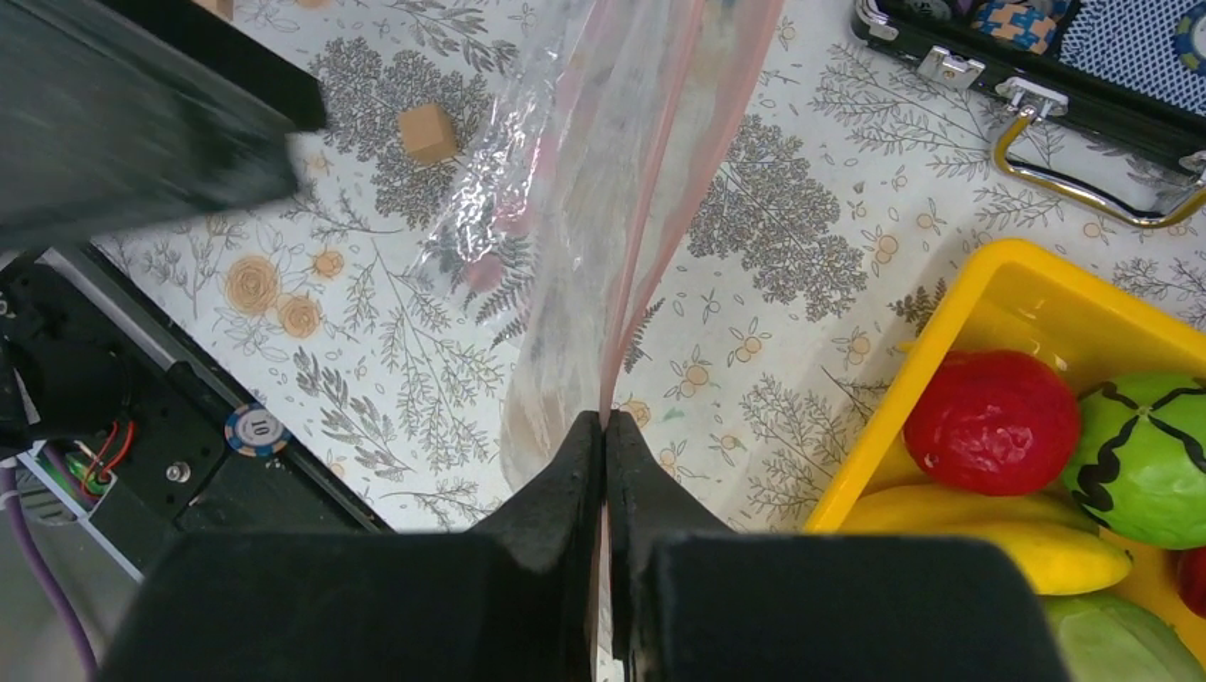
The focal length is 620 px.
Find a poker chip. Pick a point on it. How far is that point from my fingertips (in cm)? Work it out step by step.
Where the fingertips would meet: at (605, 423), depth ≈ 14.9 cm
Poker chip: at (256, 428), depth ≈ 40.1 cm
Forward = object depth - fingertip depth = 40.1 - 14.9 = 25.2 cm
Right of the fingertips ≈ -23.0 cm
Down from the fingertips ≈ 3.5 cm
Straight-line distance = √(forward² + right² + down²) = √(25.2² + (-23.0)² + 3.5²) = 34.3 cm
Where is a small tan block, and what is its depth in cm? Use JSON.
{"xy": [428, 132], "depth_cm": 36.5}
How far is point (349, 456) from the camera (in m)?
0.391
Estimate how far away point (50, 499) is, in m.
0.420
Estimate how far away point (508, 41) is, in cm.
38.6
